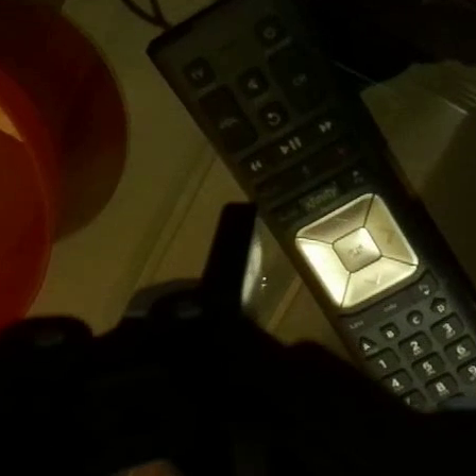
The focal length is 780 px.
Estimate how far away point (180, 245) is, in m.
0.370
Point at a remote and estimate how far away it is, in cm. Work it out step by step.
Position in the image: (243, 65)
Edges: (284, 246), (398, 175)
Size in pixels = √((398 − 284)² + (246 − 175)²) = 134 px
Physical size ≈ 4.6 cm
Distance from the camera = focal length × physical size / size in pixels = 780 × 4.6 / 134 = 26.8 cm
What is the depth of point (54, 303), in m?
0.383
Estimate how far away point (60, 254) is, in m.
0.374
